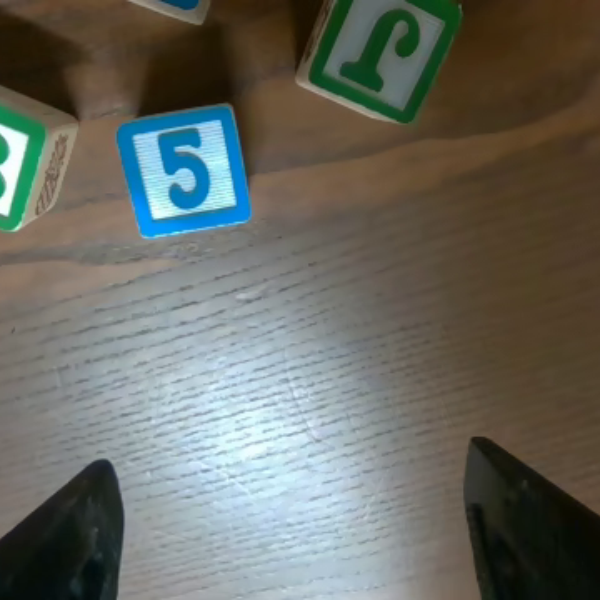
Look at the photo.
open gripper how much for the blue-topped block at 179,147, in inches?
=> 1.2 inches
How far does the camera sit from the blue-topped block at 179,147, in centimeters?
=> 13.5 centimeters
